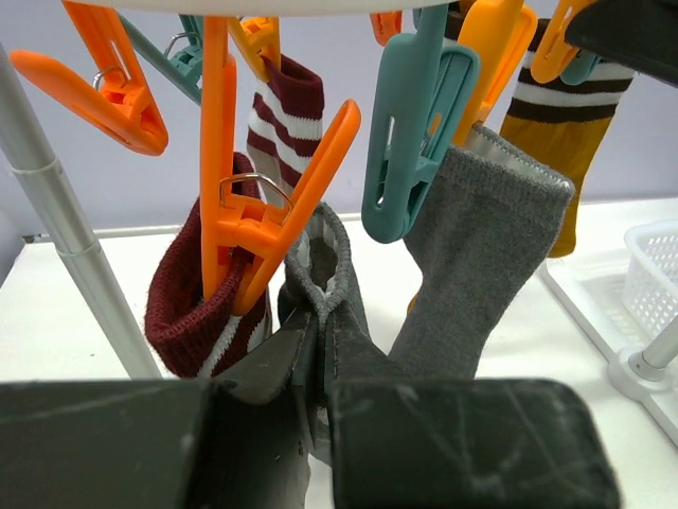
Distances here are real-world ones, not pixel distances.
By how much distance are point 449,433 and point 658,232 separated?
0.62m

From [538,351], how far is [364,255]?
0.862 ft

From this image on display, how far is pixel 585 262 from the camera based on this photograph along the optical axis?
61.0 cm

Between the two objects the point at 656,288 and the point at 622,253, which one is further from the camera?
the point at 622,253

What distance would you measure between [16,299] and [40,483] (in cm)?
64.2

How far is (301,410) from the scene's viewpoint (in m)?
0.08

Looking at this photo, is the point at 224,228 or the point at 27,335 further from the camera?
the point at 27,335

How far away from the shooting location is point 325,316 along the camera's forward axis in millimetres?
123

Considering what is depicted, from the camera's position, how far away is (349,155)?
0.62 metres

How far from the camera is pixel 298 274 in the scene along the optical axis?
129 millimetres

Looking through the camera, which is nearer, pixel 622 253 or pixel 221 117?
pixel 221 117

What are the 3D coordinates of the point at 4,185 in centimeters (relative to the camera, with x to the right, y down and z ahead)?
(-45.7, -10.2, 55.6)

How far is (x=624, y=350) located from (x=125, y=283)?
2.067 ft

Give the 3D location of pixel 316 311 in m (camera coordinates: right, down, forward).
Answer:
(-0.008, 0.015, 0.125)

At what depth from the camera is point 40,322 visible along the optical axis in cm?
50.7

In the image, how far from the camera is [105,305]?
28.5 centimetres

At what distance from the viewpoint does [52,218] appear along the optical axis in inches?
8.95

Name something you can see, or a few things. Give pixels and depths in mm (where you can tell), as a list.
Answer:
- dark grey sock (334,265): 142 mm
- basket (655,265): 470 mm
- maroon striped sock (185,302)
- lighter grey sock (477,255)
- free teal clip (408,138)
- free orange clip (249,217)
